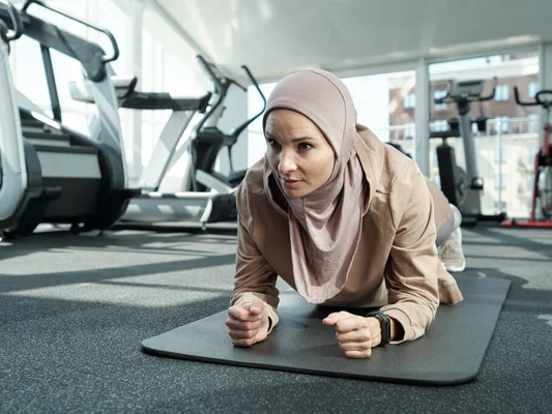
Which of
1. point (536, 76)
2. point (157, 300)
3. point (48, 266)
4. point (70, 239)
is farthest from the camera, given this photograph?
point (536, 76)

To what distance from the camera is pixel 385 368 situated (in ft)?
3.60

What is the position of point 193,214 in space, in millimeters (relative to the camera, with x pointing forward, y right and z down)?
(5000, -710, 67)

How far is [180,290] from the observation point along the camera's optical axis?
7.13 feet

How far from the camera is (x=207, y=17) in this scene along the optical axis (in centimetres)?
799

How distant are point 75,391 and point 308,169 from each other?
57 centimetres

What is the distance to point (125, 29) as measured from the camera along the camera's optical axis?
302 inches

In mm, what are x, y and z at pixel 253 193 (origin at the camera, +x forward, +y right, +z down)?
(1310, -51, -31)

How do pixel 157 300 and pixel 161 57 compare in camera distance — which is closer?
pixel 157 300

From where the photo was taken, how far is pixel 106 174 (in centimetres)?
442

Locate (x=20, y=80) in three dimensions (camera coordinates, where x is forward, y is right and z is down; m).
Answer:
(6.59, -2.91, -1.44)

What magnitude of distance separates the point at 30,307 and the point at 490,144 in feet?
22.4

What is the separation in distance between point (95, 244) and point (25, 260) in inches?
37.2

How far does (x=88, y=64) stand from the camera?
14.5ft

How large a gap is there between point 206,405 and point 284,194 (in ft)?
1.53

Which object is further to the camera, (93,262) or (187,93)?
(187,93)

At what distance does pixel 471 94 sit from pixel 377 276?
5.30m

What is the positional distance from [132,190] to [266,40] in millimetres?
4400

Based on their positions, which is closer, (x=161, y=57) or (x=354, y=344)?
(x=354, y=344)

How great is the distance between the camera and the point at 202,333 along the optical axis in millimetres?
1385

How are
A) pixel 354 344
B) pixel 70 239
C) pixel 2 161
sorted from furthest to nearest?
pixel 70 239
pixel 2 161
pixel 354 344

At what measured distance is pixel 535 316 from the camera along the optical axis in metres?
1.70

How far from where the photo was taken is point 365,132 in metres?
1.34
